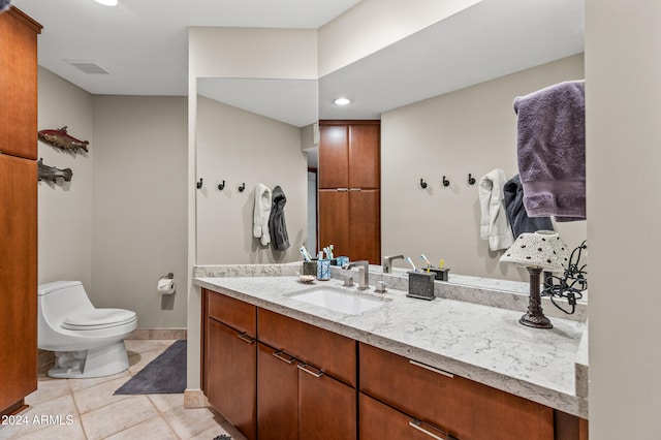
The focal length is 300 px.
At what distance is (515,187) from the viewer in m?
1.30

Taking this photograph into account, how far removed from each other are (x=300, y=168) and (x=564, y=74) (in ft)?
5.04

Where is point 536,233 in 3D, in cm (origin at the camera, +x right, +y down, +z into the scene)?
(77, 5, 114)

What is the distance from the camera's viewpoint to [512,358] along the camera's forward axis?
33.2 inches

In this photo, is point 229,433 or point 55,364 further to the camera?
point 55,364

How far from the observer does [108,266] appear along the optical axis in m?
3.10

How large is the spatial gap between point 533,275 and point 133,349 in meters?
3.34

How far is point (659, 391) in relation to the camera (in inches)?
19.9

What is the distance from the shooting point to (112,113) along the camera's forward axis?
3.12 metres

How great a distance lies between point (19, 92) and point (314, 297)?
2.23 m

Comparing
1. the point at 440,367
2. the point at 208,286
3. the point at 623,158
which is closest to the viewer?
the point at 623,158

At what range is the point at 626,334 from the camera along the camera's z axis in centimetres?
55

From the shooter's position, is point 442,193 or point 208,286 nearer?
point 442,193

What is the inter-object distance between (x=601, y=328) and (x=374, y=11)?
184 cm

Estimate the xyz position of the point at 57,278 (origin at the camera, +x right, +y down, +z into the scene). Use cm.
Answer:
(-238, 51, 265)

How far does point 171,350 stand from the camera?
2.88 meters

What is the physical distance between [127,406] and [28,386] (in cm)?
64

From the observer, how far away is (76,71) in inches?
103

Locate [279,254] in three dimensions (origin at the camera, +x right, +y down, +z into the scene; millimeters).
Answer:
(-364, 246, 2168)

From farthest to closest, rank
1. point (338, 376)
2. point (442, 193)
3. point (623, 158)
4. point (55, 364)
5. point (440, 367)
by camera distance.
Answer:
point (55, 364), point (442, 193), point (338, 376), point (440, 367), point (623, 158)

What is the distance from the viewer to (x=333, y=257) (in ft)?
6.89

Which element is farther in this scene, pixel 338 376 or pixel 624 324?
pixel 338 376

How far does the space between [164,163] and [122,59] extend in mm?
1009
